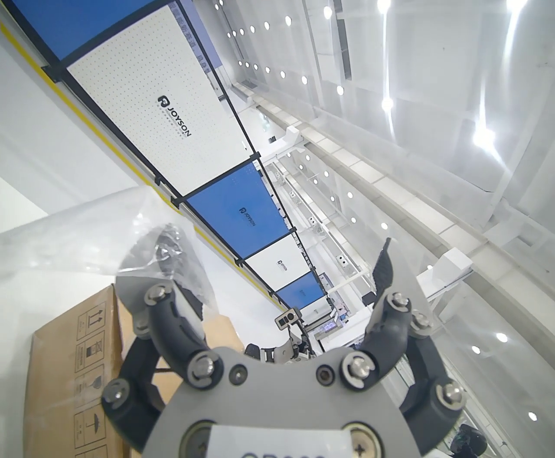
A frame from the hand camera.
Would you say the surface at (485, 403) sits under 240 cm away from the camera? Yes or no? no
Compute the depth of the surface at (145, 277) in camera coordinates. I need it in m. ~0.078 m
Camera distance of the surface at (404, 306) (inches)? ~3.0 in
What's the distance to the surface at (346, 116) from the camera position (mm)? ~6497 mm
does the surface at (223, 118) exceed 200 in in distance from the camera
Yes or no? no
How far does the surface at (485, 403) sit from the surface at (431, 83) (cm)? ~764.3 cm
